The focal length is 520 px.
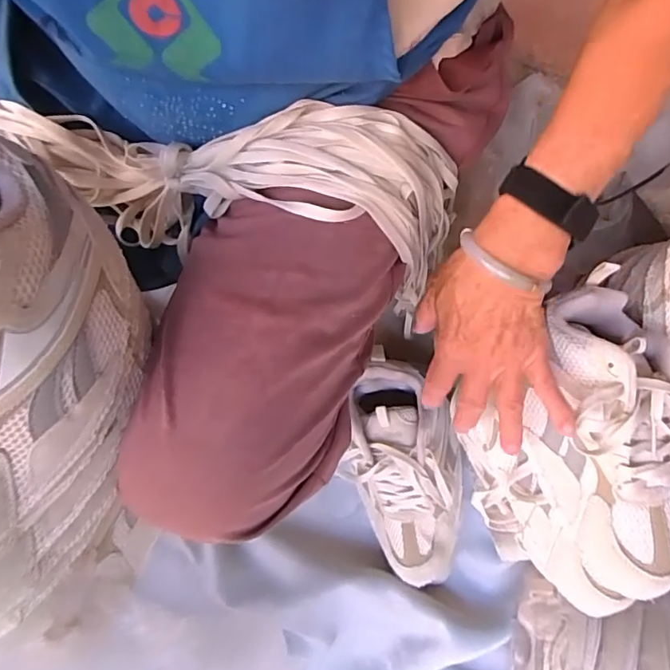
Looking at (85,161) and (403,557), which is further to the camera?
(403,557)

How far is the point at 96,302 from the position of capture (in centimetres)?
25.7

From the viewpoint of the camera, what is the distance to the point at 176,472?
0.281 m

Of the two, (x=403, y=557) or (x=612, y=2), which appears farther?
(x=403, y=557)

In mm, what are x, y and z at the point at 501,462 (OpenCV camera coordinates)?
(138, 97, 448)

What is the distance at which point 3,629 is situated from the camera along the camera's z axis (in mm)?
346

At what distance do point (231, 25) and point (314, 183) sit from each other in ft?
0.332

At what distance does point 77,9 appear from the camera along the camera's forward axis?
241 mm

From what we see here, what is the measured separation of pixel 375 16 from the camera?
0.231 meters

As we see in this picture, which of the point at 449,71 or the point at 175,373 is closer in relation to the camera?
the point at 175,373

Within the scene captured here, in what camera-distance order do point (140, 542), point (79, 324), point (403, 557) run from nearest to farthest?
point (79, 324), point (140, 542), point (403, 557)

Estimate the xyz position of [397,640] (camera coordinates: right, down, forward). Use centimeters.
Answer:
(7.2, 31.6, 63.8)

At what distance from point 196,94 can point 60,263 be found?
0.144m

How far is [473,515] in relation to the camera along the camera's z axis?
661 millimetres

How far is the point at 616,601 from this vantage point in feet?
1.439

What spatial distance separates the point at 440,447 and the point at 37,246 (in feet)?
1.503

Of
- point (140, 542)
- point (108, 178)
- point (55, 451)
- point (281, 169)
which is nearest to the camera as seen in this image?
point (55, 451)

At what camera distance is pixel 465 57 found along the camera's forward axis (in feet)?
1.095

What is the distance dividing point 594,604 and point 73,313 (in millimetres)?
439

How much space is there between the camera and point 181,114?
32.3 centimetres

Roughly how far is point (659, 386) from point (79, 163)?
455mm

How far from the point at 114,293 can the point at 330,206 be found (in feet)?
0.421

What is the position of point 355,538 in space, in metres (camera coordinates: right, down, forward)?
(0.027, 0.222, 0.657)
